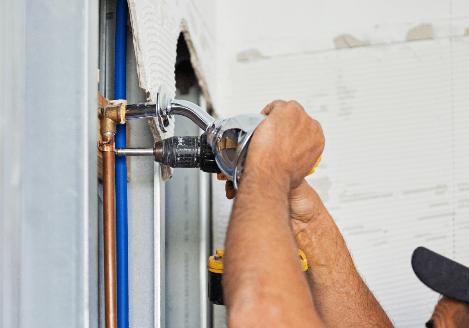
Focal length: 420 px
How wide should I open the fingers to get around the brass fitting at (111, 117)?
Roughly 3.9 cm.
